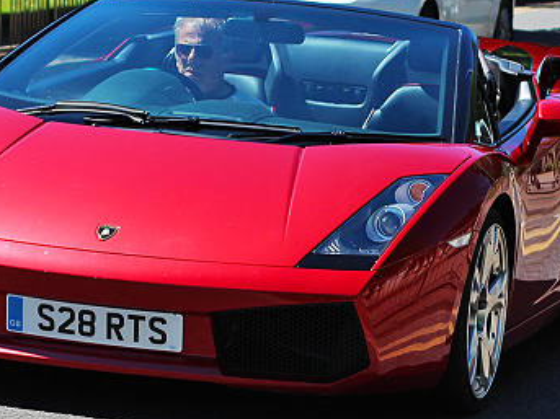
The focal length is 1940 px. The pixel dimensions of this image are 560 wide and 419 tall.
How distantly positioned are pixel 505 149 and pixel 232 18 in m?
1.12

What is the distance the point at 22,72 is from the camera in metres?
6.58

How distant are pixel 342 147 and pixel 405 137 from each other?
30 cm

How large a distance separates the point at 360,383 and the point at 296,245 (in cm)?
43

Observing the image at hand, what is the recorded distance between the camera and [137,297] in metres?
5.35

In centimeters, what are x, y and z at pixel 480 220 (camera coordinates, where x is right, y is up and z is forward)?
(59, -3, 575)

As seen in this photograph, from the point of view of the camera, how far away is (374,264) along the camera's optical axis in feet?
17.7

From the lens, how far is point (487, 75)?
6.82 m

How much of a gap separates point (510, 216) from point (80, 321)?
4.96 feet

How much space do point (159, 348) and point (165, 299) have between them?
0.15m

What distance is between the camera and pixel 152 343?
17.7ft

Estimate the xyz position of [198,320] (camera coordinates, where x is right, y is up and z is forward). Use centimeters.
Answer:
(-23, -31, 537)

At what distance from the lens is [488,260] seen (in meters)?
5.95

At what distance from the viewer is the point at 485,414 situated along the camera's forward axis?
19.6 ft

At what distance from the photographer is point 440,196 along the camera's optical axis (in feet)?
18.5

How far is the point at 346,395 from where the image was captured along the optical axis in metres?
5.79

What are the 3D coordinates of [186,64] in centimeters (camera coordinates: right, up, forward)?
(-32, 50, 662)

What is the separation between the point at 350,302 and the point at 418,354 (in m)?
0.34
